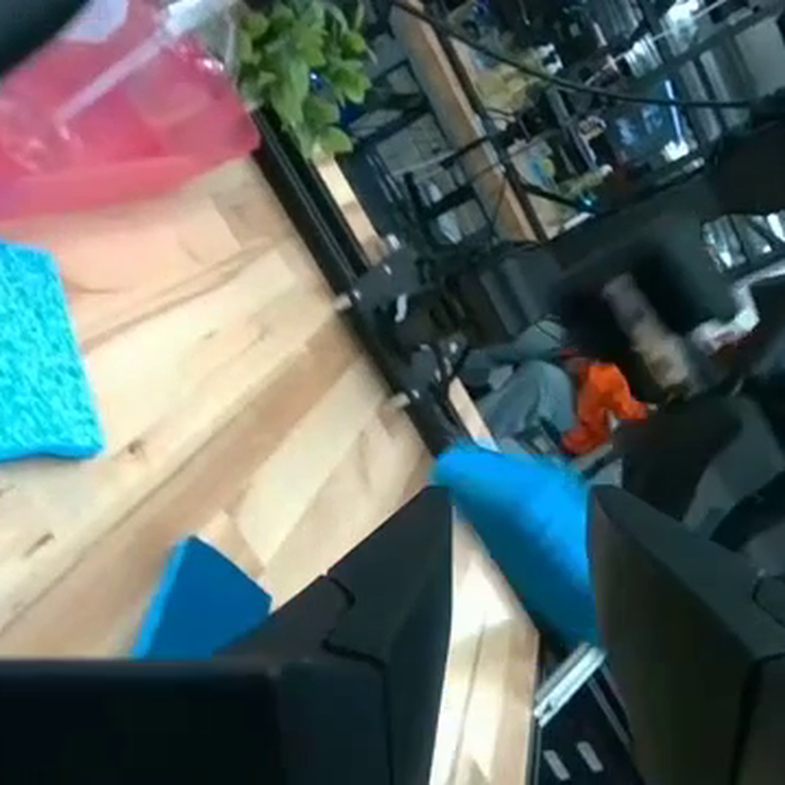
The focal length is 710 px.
Would a gripper entering from the right border of the photo reach the tray @ 88,131 sooner than one entering from the left border?
A: yes
B: no
-> B
With the picture turned half a revolution, where would the gripper lie relative to the blue sponge, left or right?
A: right
B: left
-> B
Is the horizontal gap from the blue sponge to the right edge bigger than half the image width?
A: no
B: yes
-> B
